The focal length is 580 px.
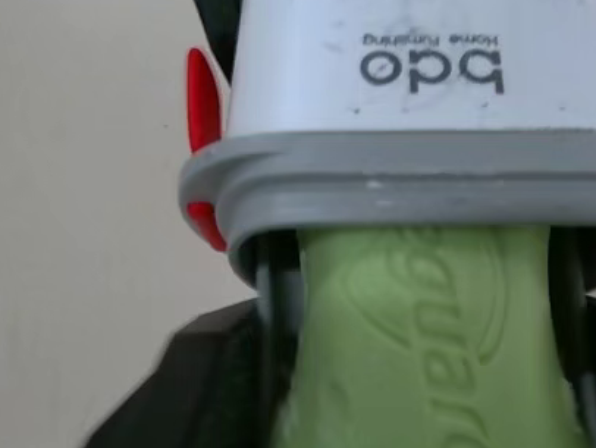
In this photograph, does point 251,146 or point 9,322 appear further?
point 9,322

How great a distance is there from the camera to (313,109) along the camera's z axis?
0.081 metres

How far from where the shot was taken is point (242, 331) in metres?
0.084

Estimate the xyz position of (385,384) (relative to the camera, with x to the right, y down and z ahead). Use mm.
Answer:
(11, 20, 70)

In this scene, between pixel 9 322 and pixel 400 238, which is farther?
pixel 9 322

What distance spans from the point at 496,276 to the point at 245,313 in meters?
0.038

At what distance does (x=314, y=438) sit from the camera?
0.237 feet

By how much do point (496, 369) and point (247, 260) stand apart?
0.041 m

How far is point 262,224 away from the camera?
7.7 cm

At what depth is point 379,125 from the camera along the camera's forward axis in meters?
0.078

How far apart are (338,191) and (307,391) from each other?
0.087 ft

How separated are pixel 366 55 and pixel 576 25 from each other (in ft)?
0.106

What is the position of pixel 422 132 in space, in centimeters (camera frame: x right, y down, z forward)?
(1.7, -1.2, 7.6)

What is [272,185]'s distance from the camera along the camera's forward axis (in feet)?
0.257

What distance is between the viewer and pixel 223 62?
0.109 metres

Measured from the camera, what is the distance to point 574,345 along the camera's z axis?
0.079 m

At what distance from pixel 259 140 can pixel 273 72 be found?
1.2 centimetres

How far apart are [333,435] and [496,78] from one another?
0.053m

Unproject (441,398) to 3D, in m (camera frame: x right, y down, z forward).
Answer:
(0.018, 0.021, 0.068)

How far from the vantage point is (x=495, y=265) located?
73 mm

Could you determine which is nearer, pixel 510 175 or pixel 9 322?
pixel 510 175
